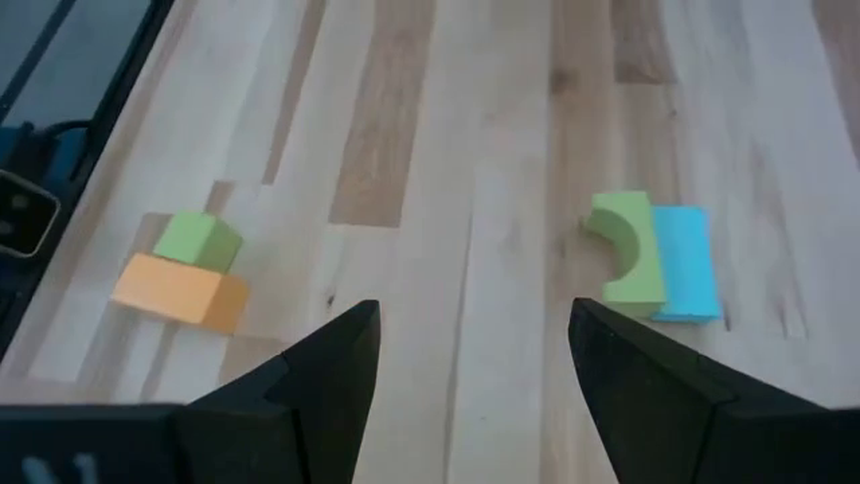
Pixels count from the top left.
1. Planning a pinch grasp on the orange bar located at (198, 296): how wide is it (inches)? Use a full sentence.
The width of the orange bar located at (198, 296) is 1.1 in.
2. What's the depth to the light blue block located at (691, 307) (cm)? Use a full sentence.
The distance from the camera to the light blue block located at (691, 307) is 21.6 cm.
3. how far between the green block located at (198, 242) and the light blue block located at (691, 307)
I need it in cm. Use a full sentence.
The green block located at (198, 242) and the light blue block located at (691, 307) sit about 26.4 cm from each other.
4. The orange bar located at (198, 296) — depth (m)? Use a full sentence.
Relative to the camera, the orange bar located at (198, 296) sits at a depth of 0.233 m.
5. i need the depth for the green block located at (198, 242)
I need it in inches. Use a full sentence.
The green block located at (198, 242) appears at a camera distance of 9.7 in.
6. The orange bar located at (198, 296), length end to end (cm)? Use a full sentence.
The length of the orange bar located at (198, 296) is about 6.7 cm.
